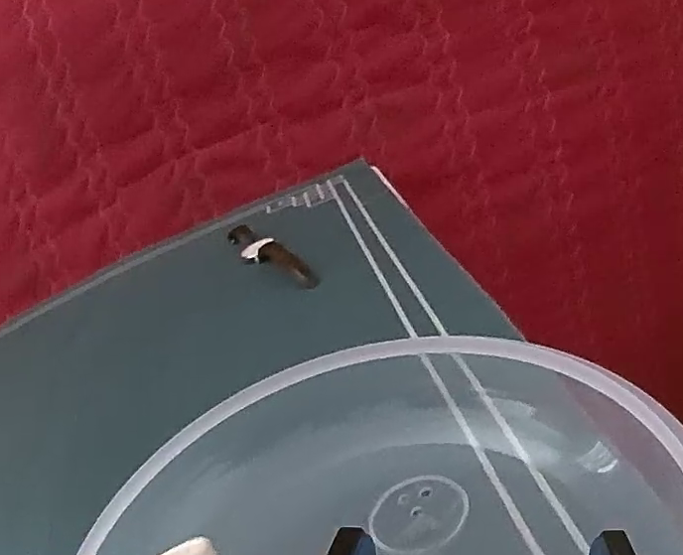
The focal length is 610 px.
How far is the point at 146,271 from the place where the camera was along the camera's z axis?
0.591 m

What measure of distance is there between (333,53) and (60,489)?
0.500m

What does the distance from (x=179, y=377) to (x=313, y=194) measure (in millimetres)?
294

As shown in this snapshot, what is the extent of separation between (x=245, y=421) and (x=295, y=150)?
46.0cm

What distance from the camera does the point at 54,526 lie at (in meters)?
0.282

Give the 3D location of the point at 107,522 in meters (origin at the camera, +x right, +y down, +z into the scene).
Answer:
(-0.097, 0.091, 0.216)

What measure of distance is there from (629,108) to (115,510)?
70.4cm

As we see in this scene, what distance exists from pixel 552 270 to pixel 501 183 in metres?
0.137

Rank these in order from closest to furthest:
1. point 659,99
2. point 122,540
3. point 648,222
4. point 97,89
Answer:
point 122,540, point 97,89, point 659,99, point 648,222

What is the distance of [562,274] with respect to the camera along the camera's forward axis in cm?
74.4

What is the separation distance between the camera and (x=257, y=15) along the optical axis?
60.9cm

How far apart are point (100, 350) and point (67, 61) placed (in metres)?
0.346

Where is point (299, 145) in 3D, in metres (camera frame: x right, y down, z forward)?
(-0.050, -0.145, 0.662)

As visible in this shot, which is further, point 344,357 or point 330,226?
point 330,226

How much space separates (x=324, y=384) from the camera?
25.0 cm

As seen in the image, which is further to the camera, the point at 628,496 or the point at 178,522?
the point at 178,522

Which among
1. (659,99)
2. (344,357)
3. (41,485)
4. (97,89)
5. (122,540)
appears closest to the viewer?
(122,540)

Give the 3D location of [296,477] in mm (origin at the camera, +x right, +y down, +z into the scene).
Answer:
(-21, 82, 244)

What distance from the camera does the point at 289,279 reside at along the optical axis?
1.452 ft

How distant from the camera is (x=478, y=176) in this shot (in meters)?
0.689

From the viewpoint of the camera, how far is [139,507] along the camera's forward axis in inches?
8.80

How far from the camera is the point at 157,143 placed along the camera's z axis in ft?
2.117

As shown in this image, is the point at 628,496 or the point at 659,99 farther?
the point at 659,99
